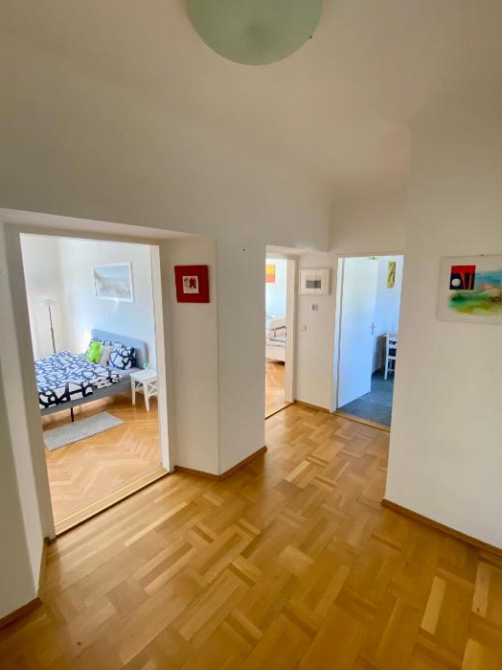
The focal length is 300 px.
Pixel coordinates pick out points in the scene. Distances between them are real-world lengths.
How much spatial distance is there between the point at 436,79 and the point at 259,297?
185 centimetres

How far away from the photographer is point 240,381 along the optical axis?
109 inches

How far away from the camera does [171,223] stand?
2.05 metres

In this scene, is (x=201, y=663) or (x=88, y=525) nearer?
(x=201, y=663)

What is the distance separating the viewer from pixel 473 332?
192cm

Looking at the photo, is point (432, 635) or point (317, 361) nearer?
point (432, 635)

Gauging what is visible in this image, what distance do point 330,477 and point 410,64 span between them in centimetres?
299

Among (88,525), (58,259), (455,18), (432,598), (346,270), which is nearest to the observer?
(455,18)

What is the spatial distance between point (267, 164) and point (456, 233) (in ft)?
5.36

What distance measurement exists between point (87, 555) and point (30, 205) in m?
2.17

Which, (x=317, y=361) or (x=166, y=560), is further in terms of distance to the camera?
(x=317, y=361)

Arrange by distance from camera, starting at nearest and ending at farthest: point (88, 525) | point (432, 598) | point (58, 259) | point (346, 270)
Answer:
point (432, 598), point (88, 525), point (346, 270), point (58, 259)

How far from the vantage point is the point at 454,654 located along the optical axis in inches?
59.6

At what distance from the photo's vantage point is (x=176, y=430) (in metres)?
2.89

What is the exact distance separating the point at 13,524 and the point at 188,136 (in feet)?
8.31

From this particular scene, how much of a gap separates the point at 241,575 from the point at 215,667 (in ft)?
1.49

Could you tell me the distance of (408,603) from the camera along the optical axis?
1.74m

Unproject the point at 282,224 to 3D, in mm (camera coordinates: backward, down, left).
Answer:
(-2890, -1083, -306)

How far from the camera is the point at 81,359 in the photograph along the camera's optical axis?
4.97 m

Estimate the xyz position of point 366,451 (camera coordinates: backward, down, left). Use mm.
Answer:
(-3179, 1211, -1211)

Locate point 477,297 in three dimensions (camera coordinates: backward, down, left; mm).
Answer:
(-1880, -243, -1441)

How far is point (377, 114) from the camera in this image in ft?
6.25

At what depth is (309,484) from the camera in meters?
2.70
